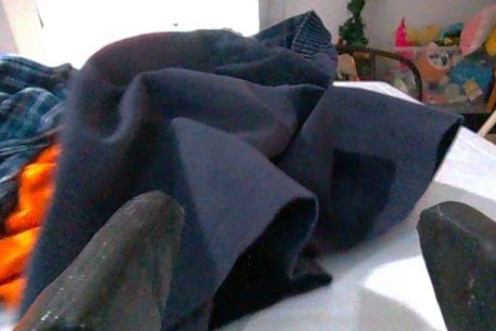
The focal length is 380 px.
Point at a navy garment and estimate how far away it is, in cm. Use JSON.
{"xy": [256, 166], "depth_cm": 16.4}
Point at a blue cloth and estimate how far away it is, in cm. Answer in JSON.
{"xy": [19, 94], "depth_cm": 28.3}
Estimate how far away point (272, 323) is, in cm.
17.4
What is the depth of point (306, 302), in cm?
18.5
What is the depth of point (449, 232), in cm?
8.6
